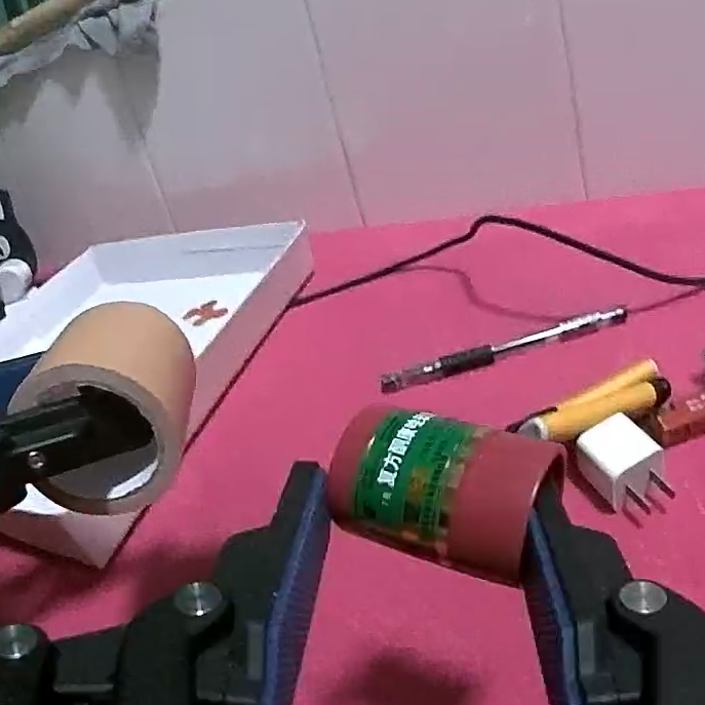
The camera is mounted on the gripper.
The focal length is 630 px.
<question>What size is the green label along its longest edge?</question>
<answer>A ruler laid along the green label would read about 2.3 cm.</answer>
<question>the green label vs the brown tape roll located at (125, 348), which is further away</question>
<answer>Between the green label and the brown tape roll located at (125, 348), the one lying at greater depth is the brown tape roll.</answer>
